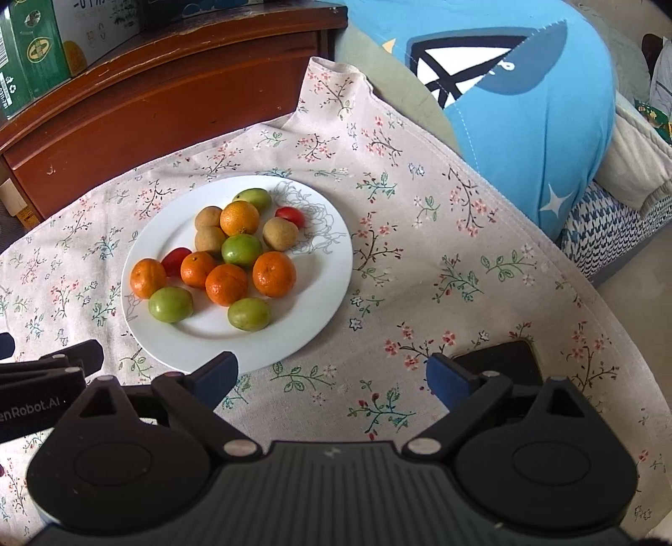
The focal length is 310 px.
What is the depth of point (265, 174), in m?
0.313
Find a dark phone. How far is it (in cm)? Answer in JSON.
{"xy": [512, 359], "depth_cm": 19.9}
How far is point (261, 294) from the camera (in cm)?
23.8
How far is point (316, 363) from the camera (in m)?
0.215
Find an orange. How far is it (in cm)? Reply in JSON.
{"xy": [274, 271], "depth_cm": 22.1}
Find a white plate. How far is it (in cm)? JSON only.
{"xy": [320, 255], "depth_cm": 25.6}
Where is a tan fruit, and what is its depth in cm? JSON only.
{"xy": [281, 234], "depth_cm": 24.8}
